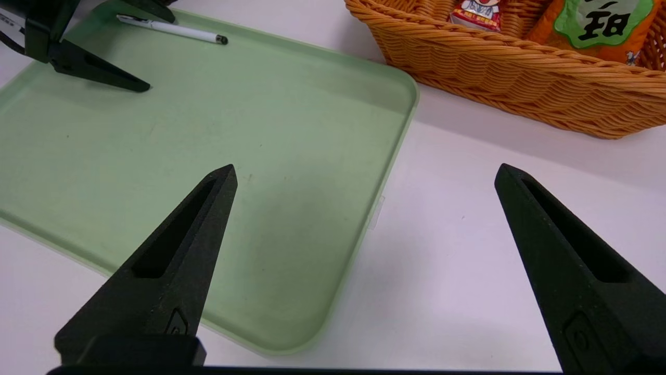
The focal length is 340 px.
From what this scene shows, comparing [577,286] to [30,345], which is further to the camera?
[30,345]

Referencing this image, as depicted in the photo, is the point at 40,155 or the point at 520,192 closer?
the point at 520,192

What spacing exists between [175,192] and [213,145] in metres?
0.05

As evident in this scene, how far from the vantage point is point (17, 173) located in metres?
0.30

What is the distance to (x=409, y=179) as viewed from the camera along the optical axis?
0.28m

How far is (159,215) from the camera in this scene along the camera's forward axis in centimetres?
27.3

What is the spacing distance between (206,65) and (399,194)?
241 mm

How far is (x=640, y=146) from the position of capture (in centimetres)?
29.1

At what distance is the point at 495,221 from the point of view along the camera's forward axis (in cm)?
26.4

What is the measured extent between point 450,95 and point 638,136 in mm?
166

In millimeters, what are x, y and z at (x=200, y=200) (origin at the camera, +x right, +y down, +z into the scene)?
(-38, 3, 96)

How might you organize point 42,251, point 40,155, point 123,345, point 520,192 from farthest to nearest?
point 40,155 → point 42,251 → point 520,192 → point 123,345

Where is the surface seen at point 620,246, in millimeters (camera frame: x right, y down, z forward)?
(214, 42, 251)

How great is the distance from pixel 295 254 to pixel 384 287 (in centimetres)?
7.0

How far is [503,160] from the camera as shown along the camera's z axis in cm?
28.9

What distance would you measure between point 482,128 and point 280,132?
7.22 inches

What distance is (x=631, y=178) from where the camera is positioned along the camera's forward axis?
0.908 feet

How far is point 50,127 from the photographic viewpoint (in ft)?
1.05

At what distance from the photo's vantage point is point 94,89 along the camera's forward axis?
13.41 inches

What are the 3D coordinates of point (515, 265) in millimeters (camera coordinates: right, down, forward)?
(132, 55, 247)

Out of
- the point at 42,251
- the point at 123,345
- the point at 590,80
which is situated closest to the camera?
the point at 123,345

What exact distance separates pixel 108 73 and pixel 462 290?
14.11 inches

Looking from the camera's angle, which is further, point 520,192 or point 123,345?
point 520,192
